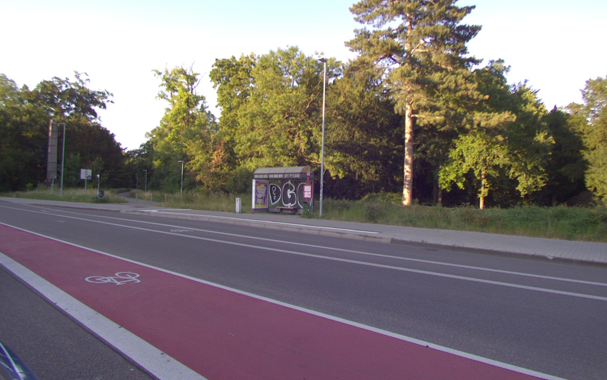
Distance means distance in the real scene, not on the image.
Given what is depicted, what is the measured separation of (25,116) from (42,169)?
11514 millimetres

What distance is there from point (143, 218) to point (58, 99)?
56.4m

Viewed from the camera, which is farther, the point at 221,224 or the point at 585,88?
the point at 585,88

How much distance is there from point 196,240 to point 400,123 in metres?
38.0

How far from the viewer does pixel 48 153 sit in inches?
2189

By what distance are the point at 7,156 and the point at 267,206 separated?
4823cm

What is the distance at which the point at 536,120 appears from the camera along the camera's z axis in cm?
3703

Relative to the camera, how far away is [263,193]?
24.1 m

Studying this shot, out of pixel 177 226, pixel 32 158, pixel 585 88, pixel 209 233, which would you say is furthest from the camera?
pixel 32 158

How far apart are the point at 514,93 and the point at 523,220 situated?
30637mm

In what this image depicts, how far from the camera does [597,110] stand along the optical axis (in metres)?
39.8

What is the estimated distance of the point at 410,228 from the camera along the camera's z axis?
15988 mm

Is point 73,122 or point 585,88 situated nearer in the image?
point 585,88

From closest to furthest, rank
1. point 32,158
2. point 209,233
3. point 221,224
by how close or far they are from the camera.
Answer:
point 209,233, point 221,224, point 32,158

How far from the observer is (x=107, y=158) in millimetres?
60294

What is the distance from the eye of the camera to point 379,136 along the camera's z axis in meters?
47.3

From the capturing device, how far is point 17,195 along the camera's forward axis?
48.4 metres

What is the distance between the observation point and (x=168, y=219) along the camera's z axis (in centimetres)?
2011

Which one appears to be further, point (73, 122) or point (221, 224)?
point (73, 122)

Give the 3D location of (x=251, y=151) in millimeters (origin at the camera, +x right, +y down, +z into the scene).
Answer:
(-5610, -4036, 38335)

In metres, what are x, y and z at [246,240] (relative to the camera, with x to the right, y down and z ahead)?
(-1.86, 1.58, 11.69)

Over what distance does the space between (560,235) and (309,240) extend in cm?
918

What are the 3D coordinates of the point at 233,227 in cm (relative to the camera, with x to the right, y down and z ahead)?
(-304, 160, 1561)
